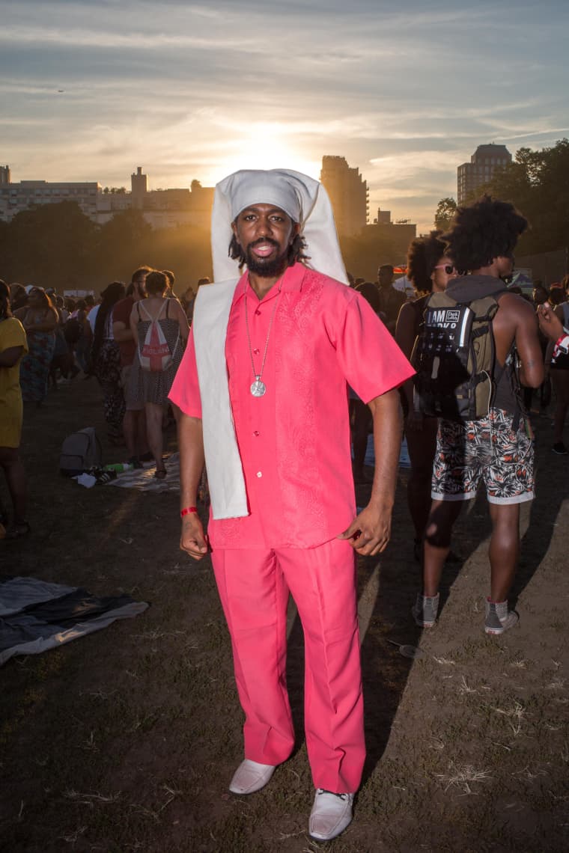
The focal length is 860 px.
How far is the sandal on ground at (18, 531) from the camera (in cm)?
685.2
